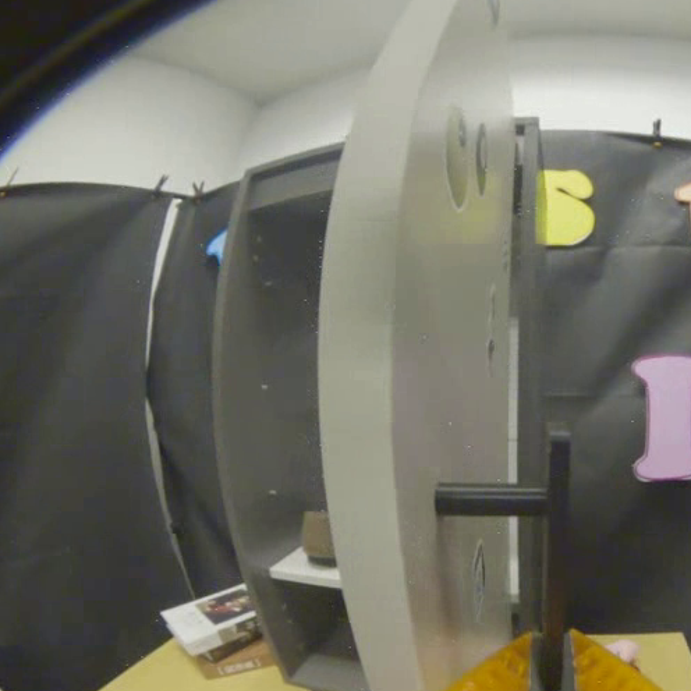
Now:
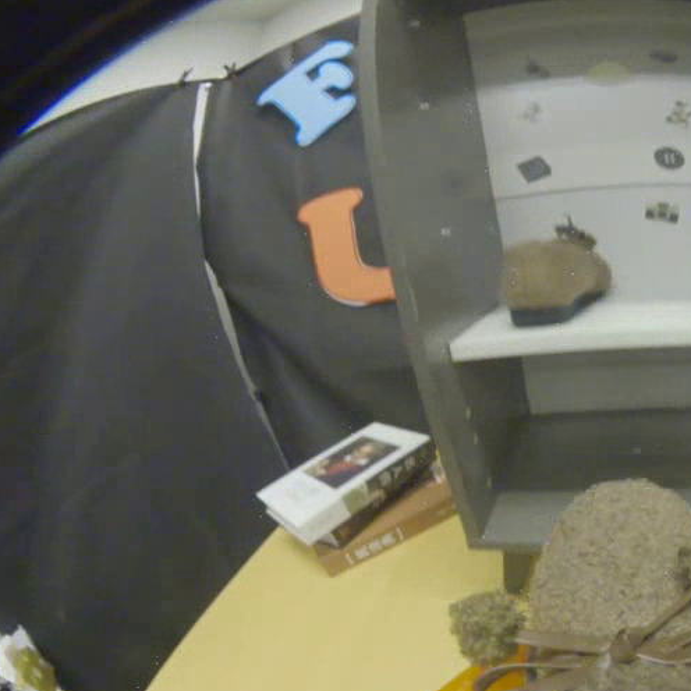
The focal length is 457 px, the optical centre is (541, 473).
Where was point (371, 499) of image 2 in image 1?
[239, 636]
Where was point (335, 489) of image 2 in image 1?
[214, 624]
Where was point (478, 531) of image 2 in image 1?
[289, 675]
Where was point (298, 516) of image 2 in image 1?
[187, 635]
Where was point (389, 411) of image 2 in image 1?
hidden
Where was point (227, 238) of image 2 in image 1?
[164, 389]
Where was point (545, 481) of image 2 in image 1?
[343, 645]
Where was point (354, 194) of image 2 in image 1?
hidden
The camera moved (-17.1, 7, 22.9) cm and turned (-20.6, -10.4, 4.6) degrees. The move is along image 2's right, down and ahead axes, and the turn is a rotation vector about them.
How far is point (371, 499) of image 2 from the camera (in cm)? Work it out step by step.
Match in image 1: (239, 636)
Lens distortion: too large to triangulate
Depth ≈ 58.2 cm
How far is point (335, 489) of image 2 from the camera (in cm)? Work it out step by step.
Match in image 1: (214, 624)
Lens distortion: too large to triangulate
Depth ≈ 55.7 cm
